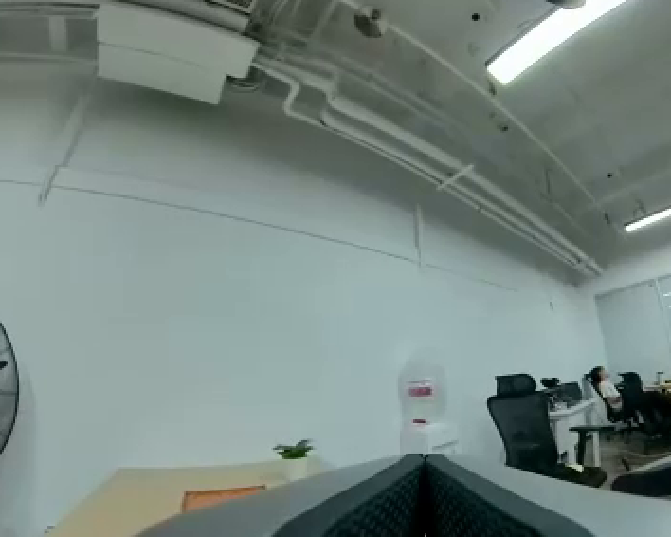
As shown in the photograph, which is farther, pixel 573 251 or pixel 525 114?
pixel 573 251

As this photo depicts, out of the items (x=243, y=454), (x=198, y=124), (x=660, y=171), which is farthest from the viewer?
(x=660, y=171)

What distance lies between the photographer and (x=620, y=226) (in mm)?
2971

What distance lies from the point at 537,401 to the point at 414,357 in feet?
3.183

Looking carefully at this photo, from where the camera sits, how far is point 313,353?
5.458 feet

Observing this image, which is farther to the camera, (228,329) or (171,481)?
(228,329)

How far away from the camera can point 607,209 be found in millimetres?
3281

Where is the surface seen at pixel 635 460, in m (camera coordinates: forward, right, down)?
(1.401, 2.892, 1.868)

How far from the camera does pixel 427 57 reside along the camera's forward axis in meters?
2.136

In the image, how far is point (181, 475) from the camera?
40.03 inches

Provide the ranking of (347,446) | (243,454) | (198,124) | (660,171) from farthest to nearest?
(660,171) → (198,124) → (347,446) → (243,454)

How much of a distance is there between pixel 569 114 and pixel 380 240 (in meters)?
2.632

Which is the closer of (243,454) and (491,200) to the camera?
(243,454)

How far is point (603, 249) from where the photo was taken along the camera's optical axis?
3588mm

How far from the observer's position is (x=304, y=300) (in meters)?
1.777

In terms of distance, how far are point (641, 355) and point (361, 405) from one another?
4579mm

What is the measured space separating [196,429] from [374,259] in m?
1.563

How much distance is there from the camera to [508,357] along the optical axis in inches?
94.03

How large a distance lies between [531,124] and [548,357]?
2.837m

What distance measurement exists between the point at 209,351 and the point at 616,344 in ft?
17.719

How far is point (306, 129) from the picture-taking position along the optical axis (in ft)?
7.701

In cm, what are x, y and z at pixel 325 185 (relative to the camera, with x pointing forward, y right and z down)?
(220.6, -9.0, -62.9)

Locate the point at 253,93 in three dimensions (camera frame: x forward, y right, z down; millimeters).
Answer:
(2223, -701, -1382)
